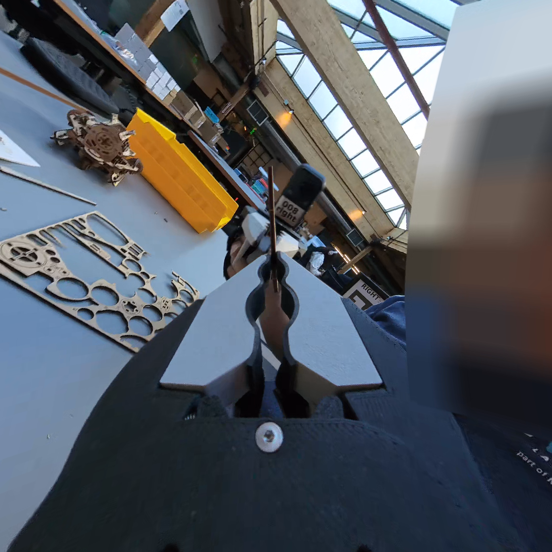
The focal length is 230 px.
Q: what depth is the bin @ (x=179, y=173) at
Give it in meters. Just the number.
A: 0.547
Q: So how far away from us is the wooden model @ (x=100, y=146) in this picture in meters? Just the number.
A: 0.370
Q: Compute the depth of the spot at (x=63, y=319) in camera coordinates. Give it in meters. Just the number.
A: 0.195
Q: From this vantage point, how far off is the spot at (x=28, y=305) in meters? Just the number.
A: 0.182
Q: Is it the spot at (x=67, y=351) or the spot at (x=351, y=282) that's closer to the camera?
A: spot at (x=67, y=351)
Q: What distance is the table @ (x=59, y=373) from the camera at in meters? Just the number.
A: 0.168
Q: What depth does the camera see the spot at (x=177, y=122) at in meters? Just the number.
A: 3.763
